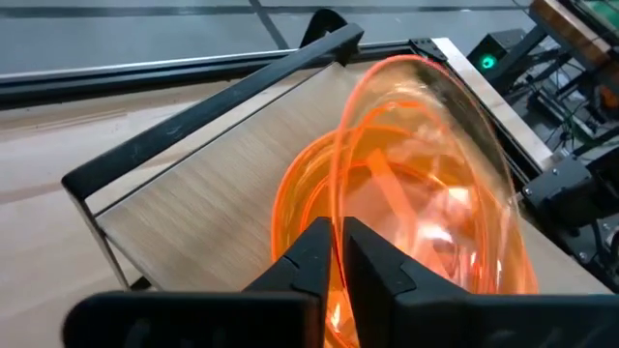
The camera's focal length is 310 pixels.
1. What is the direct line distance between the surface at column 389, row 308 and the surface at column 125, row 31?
Somewhere around 192.4 centimeters.
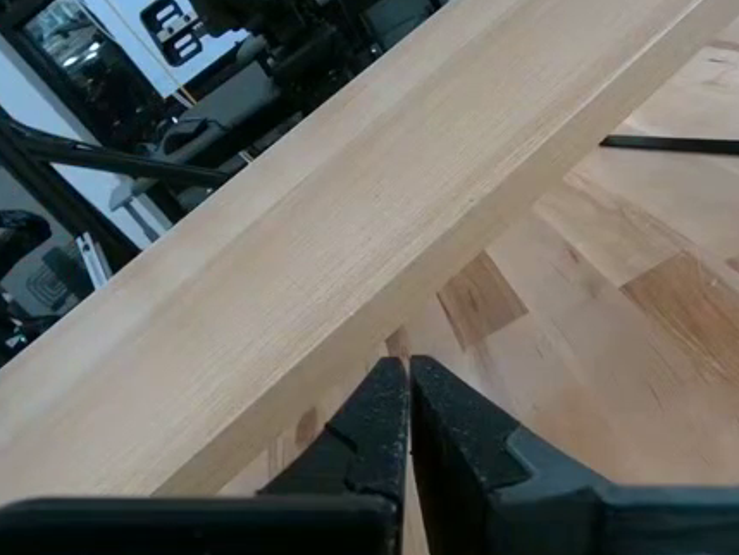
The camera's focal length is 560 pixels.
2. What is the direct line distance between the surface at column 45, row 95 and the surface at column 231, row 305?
Somewhere around 379.3 centimeters.
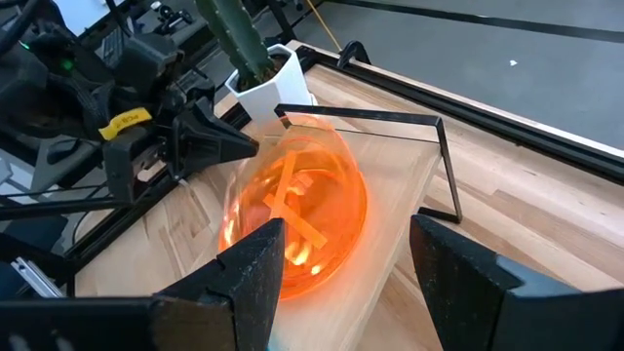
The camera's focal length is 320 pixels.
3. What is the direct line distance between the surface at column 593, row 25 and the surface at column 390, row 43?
Somewhere around 113.7 centimeters.
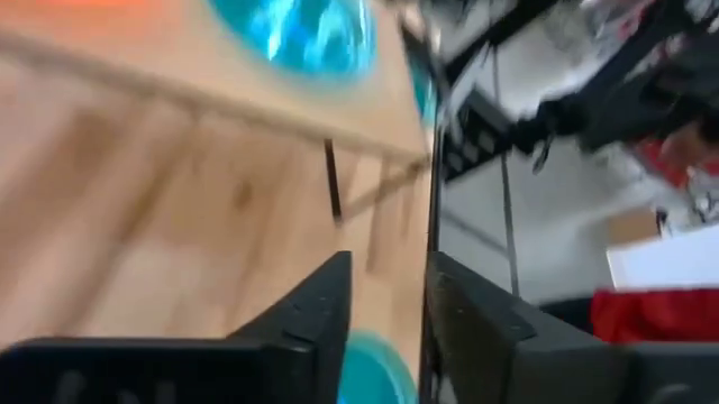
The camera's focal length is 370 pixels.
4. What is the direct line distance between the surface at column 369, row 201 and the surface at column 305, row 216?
Somewhere around 9.4 centimeters.
